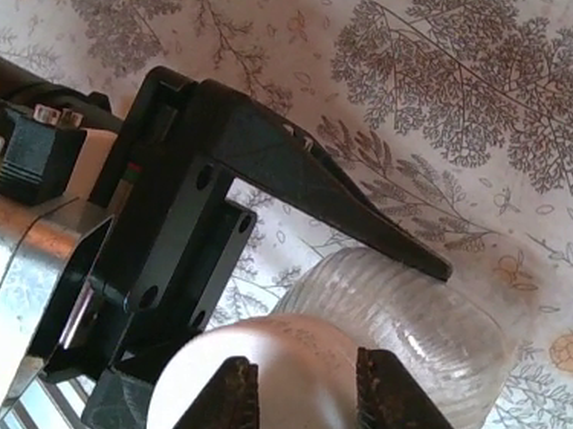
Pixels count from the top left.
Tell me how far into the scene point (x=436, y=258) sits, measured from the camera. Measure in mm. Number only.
169
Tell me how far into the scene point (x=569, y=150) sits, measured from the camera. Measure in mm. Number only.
266
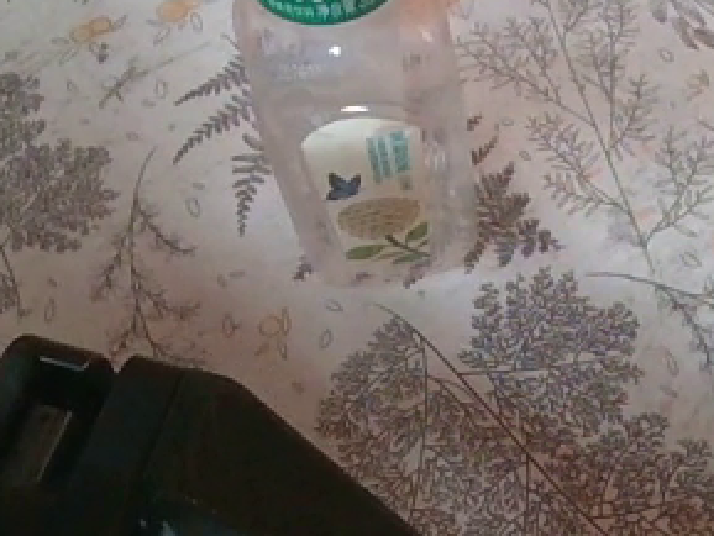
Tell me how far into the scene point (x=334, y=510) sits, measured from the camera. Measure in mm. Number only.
145
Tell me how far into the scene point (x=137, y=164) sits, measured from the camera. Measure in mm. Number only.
369
